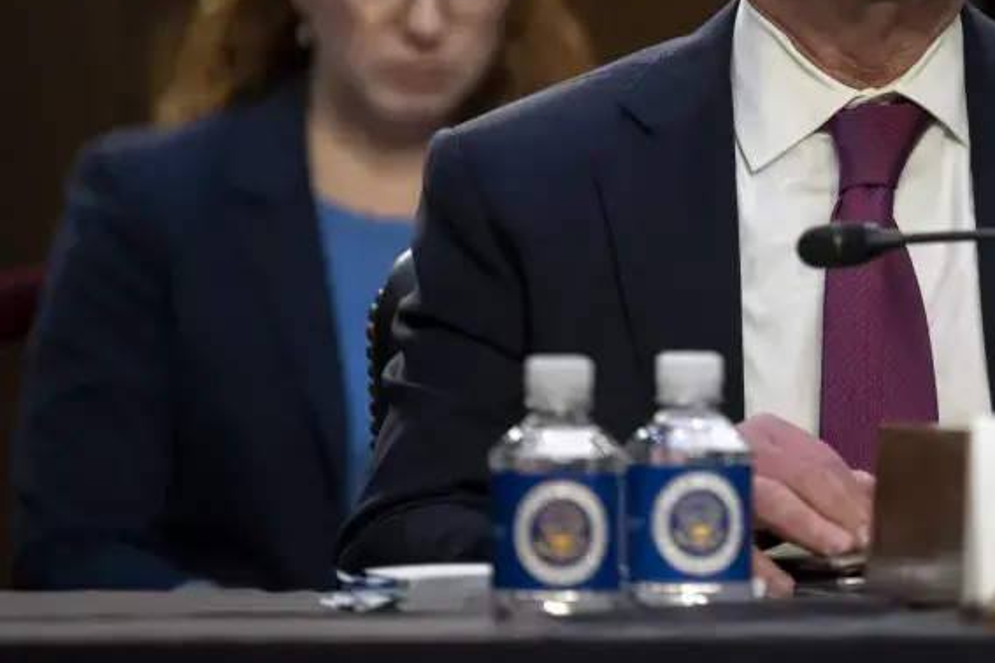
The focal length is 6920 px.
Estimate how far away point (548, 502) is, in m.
4.230
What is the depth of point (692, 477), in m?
4.281
